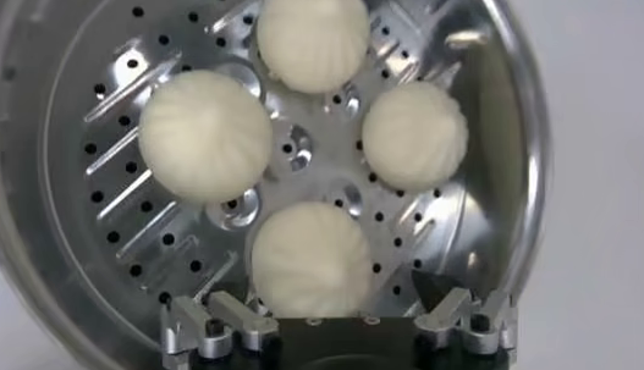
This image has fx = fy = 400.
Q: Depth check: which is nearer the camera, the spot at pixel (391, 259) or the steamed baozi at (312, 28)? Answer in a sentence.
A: Measured from the camera, the closer of the spot at pixel (391, 259) and the steamed baozi at (312, 28) is the steamed baozi at (312, 28).
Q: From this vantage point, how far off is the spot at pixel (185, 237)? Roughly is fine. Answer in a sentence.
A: The distance from the camera to the spot at pixel (185, 237) is 24 cm.
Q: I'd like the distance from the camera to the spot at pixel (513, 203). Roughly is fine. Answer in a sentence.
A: The spot at pixel (513, 203) lies at roughly 24 cm from the camera.
